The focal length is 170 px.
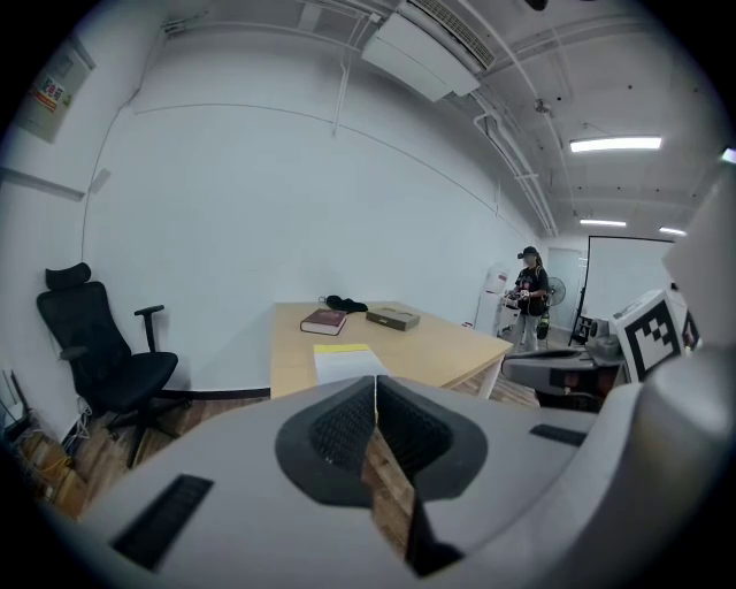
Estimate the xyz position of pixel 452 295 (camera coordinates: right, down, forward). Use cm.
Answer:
(97.5, 1.3, 198.9)

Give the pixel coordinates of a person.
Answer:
(530, 298)

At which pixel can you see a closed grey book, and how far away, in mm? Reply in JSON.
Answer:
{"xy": [392, 320], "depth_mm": 832}

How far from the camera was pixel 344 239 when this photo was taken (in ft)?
3.993

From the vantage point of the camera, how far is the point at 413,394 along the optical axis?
0.271ft

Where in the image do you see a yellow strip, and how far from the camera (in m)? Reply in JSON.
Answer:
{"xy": [342, 347], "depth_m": 0.551}

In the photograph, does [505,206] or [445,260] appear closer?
[445,260]

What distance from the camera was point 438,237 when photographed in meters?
1.698

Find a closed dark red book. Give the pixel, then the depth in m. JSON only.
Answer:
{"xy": [323, 322], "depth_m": 0.684}

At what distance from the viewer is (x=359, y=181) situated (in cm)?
118.1

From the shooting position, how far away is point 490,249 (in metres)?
2.327

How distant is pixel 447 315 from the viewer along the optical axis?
2.018 m

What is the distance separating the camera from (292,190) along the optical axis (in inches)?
38.32

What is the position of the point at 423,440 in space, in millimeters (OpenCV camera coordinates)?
(23, 66, 63)

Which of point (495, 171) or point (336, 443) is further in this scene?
point (495, 171)

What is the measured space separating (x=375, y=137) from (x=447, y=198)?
994mm

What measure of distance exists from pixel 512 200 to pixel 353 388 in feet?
13.802

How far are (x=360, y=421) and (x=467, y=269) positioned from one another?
2376 millimetres

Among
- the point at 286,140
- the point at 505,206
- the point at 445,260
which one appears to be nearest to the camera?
the point at 286,140

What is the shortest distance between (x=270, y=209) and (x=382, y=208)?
2.724 ft

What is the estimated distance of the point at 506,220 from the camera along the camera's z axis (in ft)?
8.334
